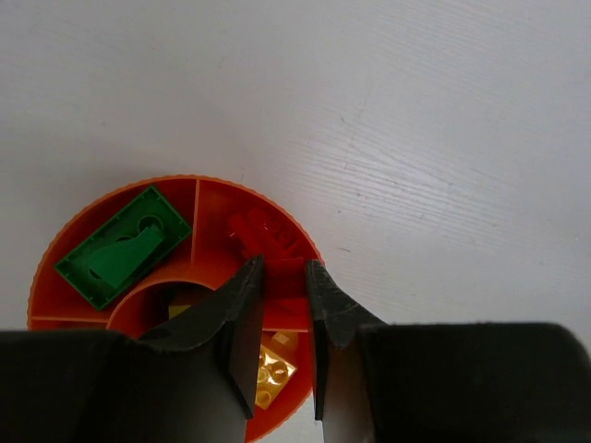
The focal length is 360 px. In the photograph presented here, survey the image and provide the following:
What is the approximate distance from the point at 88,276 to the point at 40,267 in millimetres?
21

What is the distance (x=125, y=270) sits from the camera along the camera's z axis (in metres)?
0.169

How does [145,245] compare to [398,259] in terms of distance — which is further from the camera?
[398,259]

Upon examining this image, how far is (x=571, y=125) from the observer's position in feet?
0.963

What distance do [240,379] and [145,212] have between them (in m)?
0.113

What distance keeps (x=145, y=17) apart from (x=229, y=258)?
17.8 cm

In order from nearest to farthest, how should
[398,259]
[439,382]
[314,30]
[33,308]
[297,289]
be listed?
[439,382] → [297,289] → [33,308] → [314,30] → [398,259]

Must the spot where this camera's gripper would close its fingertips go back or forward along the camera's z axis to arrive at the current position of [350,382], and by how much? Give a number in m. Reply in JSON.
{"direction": "back", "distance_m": 0.102}

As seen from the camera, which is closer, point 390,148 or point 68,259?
point 68,259

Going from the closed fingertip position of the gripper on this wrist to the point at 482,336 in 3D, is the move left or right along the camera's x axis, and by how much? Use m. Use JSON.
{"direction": "right", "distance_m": 0.023}

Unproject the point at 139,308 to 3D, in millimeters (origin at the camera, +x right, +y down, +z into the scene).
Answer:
(-79, 41, 179)

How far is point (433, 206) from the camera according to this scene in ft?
0.942

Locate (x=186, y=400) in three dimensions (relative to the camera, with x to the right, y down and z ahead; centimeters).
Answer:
(-1.8, 2.8, 5.7)

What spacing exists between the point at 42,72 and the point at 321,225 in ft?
0.718

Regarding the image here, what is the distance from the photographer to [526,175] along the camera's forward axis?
0.294m

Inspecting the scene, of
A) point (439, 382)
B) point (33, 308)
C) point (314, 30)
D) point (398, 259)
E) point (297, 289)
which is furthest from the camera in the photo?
point (398, 259)

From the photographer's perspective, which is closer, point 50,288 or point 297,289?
point 297,289

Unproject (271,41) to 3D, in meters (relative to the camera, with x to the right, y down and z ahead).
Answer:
(-0.019, -0.131, 0.256)

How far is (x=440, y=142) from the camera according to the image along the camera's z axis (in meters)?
0.281

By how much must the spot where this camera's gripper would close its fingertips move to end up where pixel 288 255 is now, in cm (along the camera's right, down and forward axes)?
(0.0, 0.0, 5.2)

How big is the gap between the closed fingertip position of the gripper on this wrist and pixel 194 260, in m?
0.050

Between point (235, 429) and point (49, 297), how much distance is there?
13.7cm

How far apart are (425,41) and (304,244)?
19.1 centimetres

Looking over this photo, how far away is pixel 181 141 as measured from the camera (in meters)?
0.256

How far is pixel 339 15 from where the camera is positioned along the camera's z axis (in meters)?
0.259

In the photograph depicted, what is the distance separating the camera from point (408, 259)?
0.290 m

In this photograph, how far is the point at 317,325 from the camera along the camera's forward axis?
0.085m
